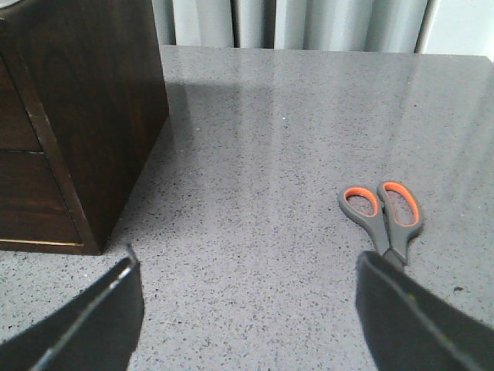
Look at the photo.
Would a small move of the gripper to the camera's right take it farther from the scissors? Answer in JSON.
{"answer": "no"}
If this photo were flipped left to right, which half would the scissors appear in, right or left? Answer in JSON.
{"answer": "left"}
